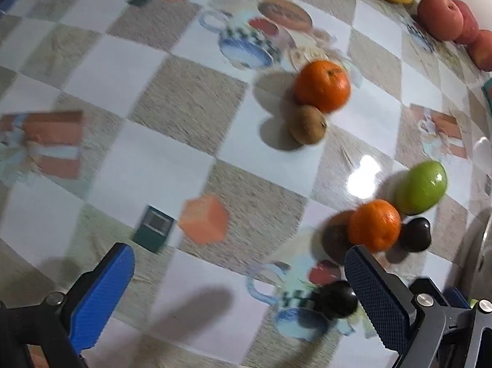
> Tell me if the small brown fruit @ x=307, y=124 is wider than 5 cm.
nope
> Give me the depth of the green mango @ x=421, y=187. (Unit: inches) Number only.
5.8
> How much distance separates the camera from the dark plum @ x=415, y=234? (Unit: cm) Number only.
15.2
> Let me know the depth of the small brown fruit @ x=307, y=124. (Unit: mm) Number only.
152
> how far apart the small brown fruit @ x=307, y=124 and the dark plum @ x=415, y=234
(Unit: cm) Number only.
11.8
